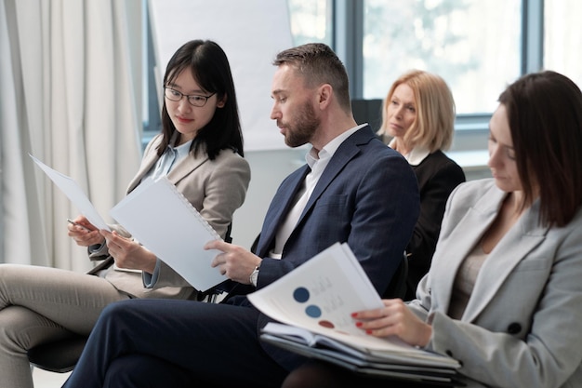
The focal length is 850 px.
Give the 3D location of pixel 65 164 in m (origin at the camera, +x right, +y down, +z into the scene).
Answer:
(-1.05, -0.14, 3.96)

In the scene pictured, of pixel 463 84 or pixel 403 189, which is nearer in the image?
pixel 403 189

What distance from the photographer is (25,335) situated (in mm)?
2354

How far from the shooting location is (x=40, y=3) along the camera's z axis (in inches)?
151

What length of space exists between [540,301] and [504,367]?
150 mm

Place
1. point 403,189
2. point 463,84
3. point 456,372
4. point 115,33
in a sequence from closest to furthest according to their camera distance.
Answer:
point 456,372, point 403,189, point 115,33, point 463,84

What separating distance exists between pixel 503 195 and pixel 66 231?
8.68ft

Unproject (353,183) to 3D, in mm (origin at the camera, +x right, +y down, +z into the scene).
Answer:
(157, -26, 2125)

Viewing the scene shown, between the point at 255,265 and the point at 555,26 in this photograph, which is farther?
the point at 555,26

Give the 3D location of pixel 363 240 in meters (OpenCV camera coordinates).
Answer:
(0.17, 0.11, 2.02)

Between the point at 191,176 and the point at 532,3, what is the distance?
3684 millimetres

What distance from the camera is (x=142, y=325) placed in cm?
208

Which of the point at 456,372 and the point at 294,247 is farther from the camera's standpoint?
the point at 294,247

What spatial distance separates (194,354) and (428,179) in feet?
4.33

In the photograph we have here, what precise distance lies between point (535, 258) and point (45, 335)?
142 centimetres

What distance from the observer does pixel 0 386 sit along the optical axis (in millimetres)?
2324

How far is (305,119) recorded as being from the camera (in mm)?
2316

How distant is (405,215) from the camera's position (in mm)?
2059

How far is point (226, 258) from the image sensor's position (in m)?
2.12

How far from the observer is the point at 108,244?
238 centimetres

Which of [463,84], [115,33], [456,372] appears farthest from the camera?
[463,84]

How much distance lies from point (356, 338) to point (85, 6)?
2825 millimetres

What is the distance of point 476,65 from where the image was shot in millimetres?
5465
